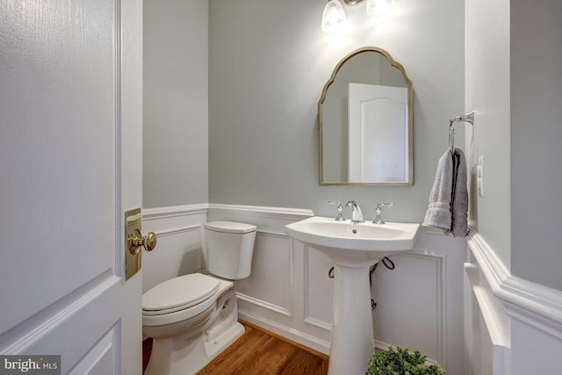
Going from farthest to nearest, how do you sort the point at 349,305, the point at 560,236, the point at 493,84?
the point at 349,305, the point at 493,84, the point at 560,236

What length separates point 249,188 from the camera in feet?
6.24

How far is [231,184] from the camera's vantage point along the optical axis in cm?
201

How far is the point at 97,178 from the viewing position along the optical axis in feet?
1.55

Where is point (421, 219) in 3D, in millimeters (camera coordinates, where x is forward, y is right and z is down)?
(1261, 738, 166)

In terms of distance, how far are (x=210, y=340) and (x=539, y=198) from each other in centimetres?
178

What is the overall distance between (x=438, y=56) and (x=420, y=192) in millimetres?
693

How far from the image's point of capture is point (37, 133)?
0.33 m

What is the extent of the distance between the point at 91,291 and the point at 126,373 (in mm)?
300

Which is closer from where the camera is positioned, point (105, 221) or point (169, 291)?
point (105, 221)

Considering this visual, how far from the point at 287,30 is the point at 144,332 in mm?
2052

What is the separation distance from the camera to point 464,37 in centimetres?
114

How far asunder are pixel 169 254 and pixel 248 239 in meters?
0.63

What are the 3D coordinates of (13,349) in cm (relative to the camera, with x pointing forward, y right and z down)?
(29, -32, 19)

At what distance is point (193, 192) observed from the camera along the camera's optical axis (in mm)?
2039

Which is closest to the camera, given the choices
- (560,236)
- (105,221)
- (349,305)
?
(560,236)

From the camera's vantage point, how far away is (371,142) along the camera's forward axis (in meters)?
1.41

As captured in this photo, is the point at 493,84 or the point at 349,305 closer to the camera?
the point at 493,84

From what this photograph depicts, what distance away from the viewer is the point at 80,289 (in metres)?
0.42

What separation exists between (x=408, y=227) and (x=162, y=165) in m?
1.68

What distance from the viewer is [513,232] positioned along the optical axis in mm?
453

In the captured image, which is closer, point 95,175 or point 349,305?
point 95,175

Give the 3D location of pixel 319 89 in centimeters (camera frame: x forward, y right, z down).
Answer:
(158, 25, -64)
